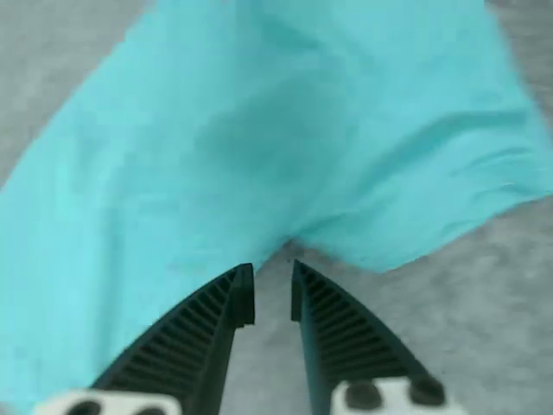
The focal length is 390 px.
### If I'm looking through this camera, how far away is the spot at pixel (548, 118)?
About 19.2 centimetres

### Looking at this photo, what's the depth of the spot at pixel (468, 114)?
About 19.8 centimetres

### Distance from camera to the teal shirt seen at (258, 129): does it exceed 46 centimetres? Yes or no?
No

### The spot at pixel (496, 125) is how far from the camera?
About 19.6 centimetres

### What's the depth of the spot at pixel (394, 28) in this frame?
About 20.2 centimetres

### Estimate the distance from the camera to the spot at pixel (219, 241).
About 21.3 centimetres

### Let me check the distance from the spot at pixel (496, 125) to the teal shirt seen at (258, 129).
About 12.0 centimetres

